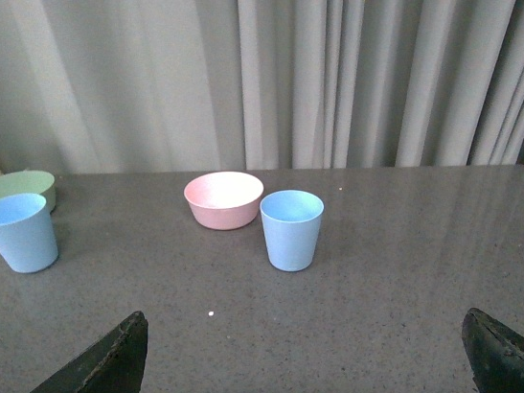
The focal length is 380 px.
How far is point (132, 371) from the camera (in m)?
0.088
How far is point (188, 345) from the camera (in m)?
0.386
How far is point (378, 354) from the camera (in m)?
0.376
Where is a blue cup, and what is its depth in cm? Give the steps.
Location: (292, 213)
Edge pixels: (291, 190), (291, 270)
Apparent size = 270 - 190 = 80 px
Physical size: about 10.3 cm
Distance = focal length * physical size / apparent size = 380 * 10.3 / 80 = 48.9 cm
